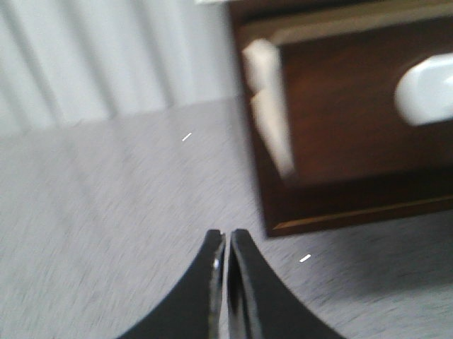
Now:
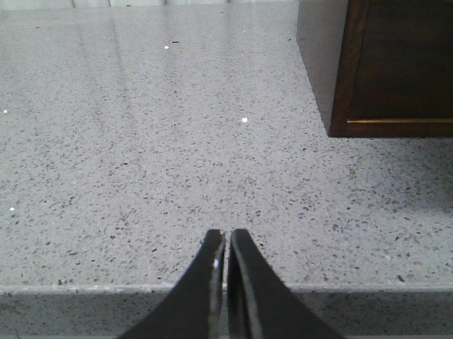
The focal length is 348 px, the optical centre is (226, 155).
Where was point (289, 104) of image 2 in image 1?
[230, 210]
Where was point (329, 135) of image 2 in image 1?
[266, 236]
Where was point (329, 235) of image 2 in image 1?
out of view
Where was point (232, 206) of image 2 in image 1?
hidden
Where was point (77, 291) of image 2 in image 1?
out of view
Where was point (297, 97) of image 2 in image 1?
[237, 201]
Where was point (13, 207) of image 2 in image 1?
out of view
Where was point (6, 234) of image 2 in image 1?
out of view
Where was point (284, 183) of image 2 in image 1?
hidden
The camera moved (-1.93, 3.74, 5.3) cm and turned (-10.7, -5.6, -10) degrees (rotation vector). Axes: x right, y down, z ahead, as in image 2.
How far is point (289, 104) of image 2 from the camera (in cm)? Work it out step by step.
In image 1: (230, 210)
Lens distortion: small
Without the rotation = (230, 210) rotated by (10.7, 5.6, 10) degrees = (260, 148)
Disparity in y = 148 - 104 = 44 px
Pixels from centre = 148 - 155 = -7 px
Depth = (focal length · move down - pixels from centre · move ahead) / disparity = (348 · 3.74 - (-7) · 5.3) / 44 = (1301.52 - (-37.1)) / 44 = 1338.62 / 44 = 30.4 cm
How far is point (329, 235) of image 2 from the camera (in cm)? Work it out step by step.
In image 1: out of view, so can't triangulate
Estimated depth ≈ 18.0 cm
